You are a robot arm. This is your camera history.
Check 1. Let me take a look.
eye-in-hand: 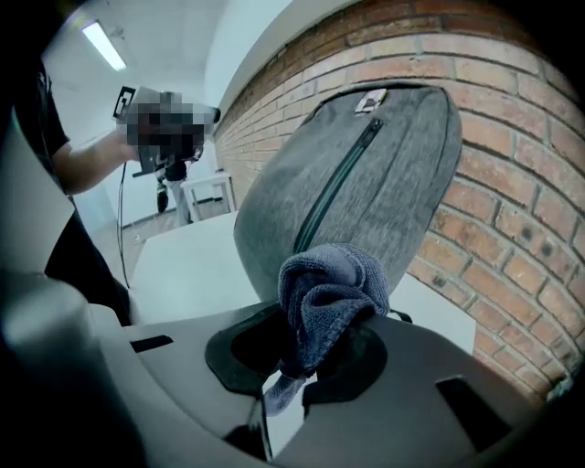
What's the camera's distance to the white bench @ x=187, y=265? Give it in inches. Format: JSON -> {"answer_in": 11.1}
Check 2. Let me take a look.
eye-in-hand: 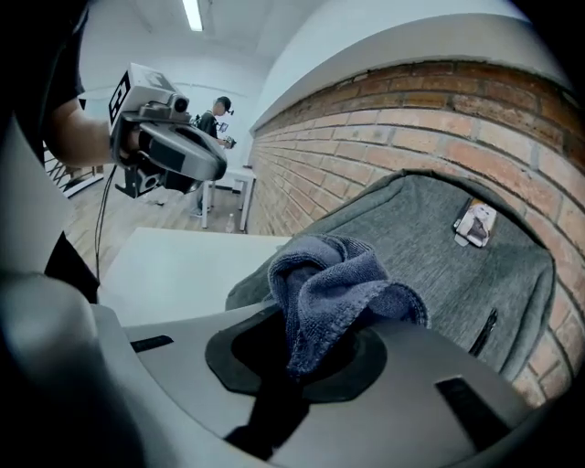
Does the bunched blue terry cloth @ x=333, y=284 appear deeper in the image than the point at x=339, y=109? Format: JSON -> {"answer": false}
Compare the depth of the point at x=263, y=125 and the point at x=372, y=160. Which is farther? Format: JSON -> {"answer": "point at x=263, y=125"}
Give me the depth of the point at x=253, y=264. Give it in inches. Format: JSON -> {"answer_in": 14.9}
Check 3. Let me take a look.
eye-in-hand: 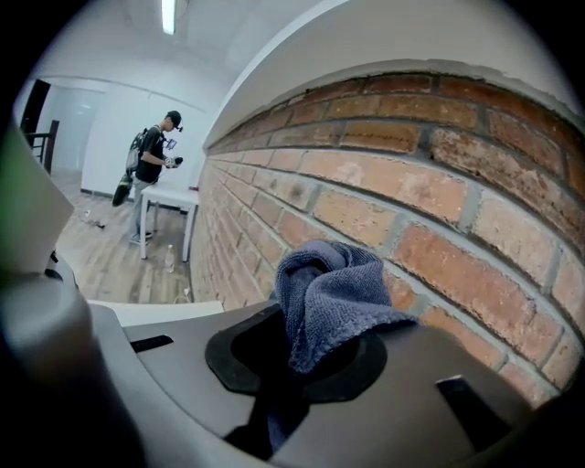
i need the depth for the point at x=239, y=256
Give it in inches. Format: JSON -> {"answer_in": 14.1}
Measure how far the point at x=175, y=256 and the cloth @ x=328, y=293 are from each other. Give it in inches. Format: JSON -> {"answer_in": 80.3}
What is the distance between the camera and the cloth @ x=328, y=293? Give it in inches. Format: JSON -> {"answer_in": 3.0}
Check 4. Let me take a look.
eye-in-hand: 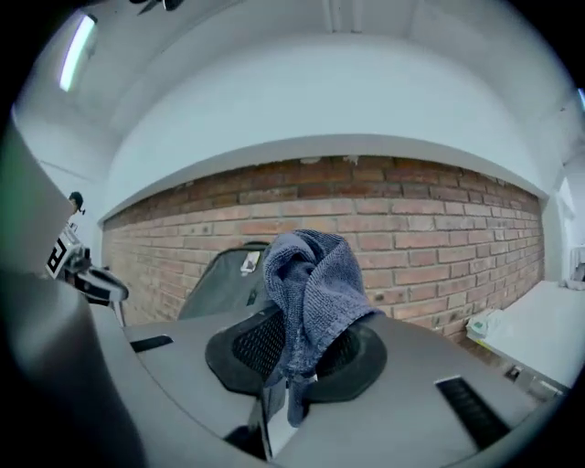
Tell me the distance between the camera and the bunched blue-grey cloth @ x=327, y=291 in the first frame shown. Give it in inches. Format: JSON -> {"answer_in": 3.0}
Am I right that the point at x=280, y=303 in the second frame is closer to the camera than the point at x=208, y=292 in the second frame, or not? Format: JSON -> {"answer": true}
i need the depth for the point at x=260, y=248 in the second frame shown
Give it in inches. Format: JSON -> {"answer_in": 17.9}
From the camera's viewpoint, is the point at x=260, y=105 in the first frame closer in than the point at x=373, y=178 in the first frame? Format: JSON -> {"answer": false}
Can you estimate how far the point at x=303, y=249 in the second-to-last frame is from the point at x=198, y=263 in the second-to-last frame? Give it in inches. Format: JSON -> {"answer_in": 41.1}
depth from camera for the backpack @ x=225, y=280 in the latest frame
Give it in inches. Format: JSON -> {"answer_in": 13.5}
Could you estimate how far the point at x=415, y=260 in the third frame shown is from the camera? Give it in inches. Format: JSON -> {"answer_in": 4.3}
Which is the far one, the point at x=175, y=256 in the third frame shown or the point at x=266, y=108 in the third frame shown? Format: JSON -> {"answer": "point at x=175, y=256 in the third frame shown"}
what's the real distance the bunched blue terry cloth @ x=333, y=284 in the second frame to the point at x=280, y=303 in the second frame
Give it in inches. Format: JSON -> {"answer_in": 1.5}
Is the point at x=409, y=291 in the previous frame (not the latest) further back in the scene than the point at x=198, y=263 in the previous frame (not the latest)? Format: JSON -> {"answer": false}
